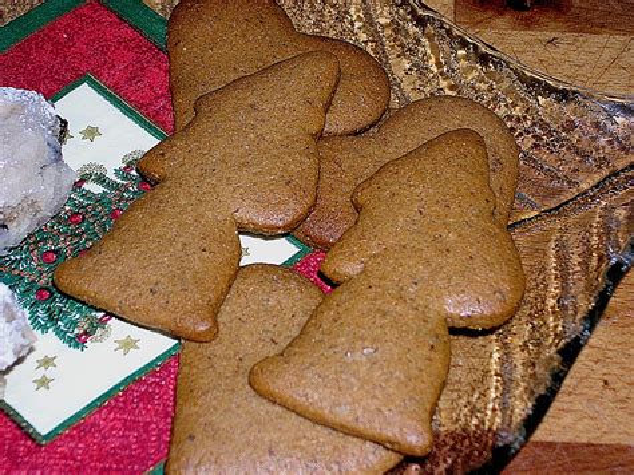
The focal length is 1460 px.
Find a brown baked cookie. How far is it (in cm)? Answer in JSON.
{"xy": [400, 299], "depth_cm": 34.9}
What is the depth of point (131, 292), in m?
0.355
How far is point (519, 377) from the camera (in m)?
0.354
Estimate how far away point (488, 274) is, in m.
0.354
